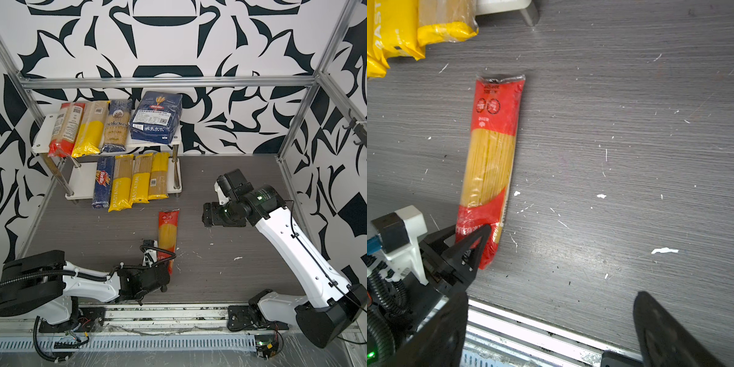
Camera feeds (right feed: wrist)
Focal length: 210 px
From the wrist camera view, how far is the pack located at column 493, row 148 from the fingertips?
Around 9.9 inches
